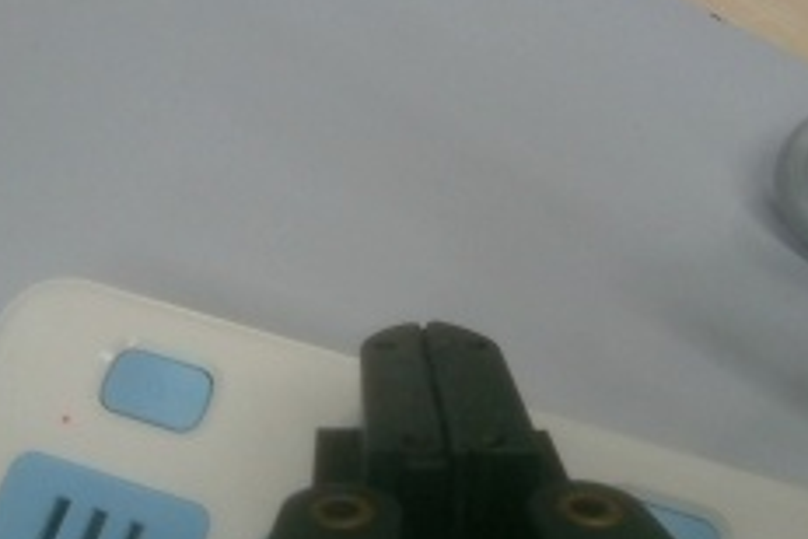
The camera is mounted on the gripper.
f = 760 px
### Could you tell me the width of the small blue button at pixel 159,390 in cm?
Maybe 1.1 centimetres.

